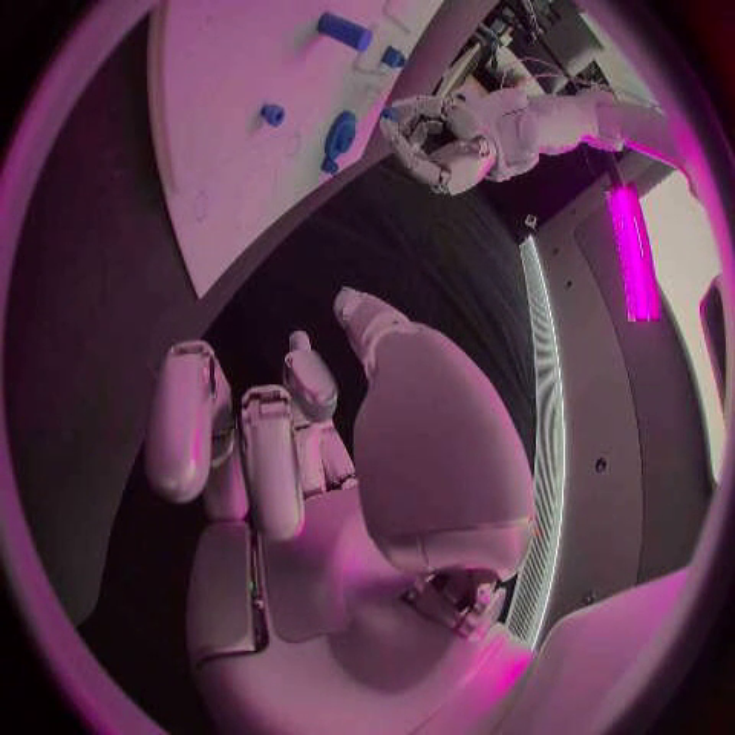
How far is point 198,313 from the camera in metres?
0.20

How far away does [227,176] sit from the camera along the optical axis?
12.3cm

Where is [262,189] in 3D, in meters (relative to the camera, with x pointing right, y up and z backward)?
(-0.107, 0.154, -0.178)

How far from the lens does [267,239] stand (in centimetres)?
27.2

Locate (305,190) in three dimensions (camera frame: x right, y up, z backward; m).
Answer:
(-0.085, 0.215, -0.266)

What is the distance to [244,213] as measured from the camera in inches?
6.99

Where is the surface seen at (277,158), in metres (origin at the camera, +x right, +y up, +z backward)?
(-0.088, 0.175, -0.165)

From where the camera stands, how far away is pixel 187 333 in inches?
7.74

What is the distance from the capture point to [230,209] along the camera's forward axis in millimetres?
153

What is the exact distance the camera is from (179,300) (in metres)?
0.16

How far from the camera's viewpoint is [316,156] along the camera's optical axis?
0.23 m

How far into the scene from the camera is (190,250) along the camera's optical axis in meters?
0.13
